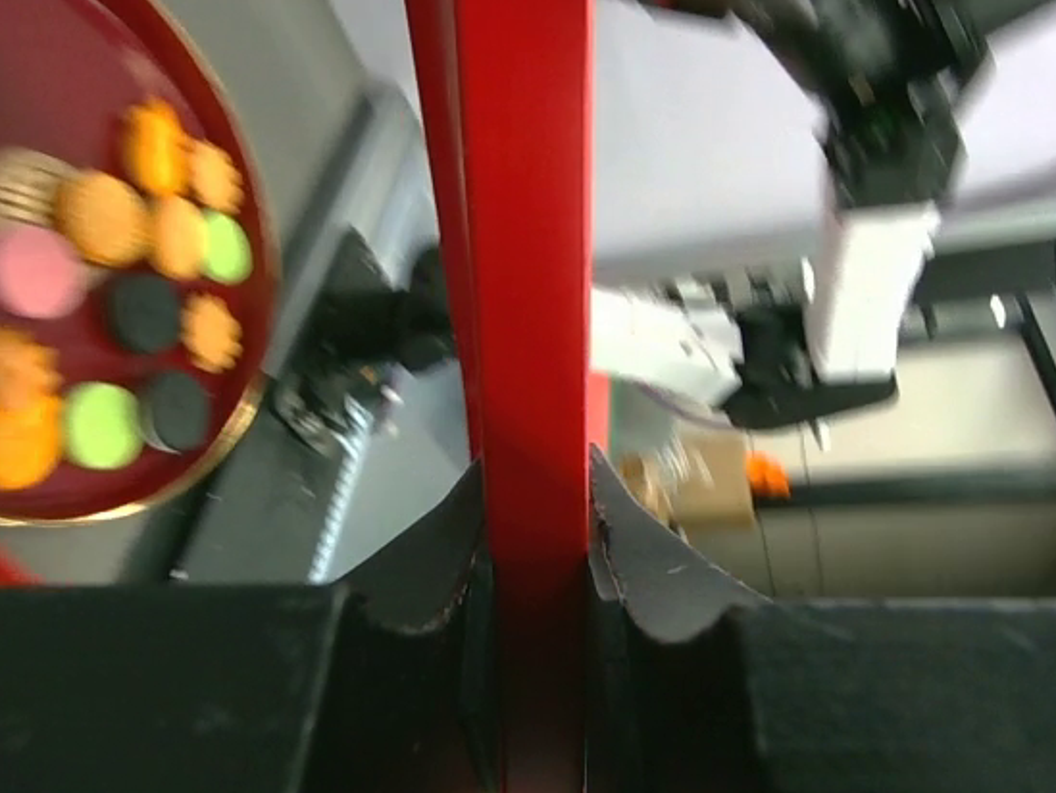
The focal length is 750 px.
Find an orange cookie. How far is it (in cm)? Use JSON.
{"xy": [100, 212], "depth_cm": 39.3}
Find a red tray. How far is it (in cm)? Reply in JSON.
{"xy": [37, 39], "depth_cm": 38.4}
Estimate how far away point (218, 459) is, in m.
0.490
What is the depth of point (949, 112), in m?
0.363
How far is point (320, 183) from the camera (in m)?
0.635
